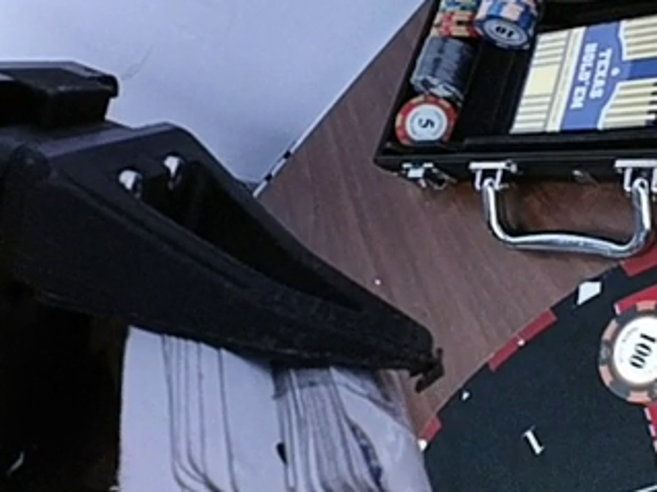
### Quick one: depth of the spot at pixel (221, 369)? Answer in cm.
11.2 cm from the camera.

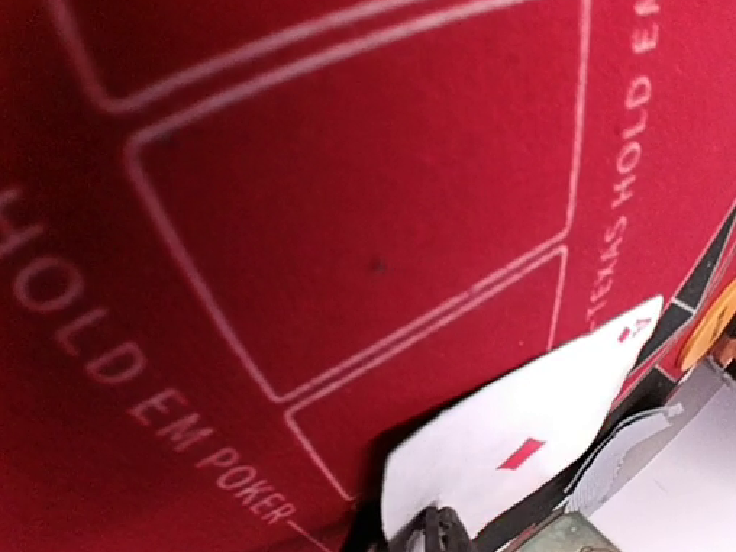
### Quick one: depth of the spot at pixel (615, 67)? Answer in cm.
4.9 cm from the camera.

